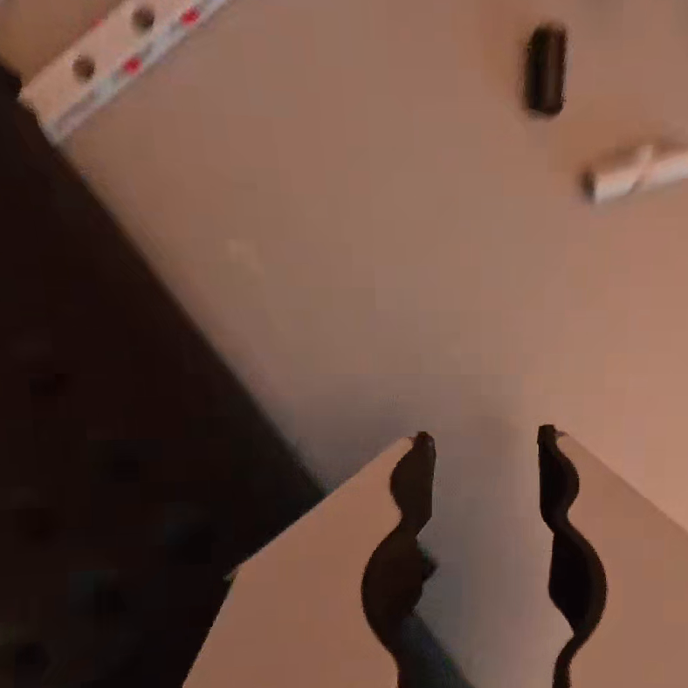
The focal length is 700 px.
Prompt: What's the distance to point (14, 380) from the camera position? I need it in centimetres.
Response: That's 16.2 cm.

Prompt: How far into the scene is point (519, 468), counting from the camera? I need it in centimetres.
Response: Close to 16.9 cm.

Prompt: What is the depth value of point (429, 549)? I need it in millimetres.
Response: It's roughly 171 mm from the lens.

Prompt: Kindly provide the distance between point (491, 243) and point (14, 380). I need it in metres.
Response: 0.107 m or so.

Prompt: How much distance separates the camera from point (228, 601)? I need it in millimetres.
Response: That's 89 mm.

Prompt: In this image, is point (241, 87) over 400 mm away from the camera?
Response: No

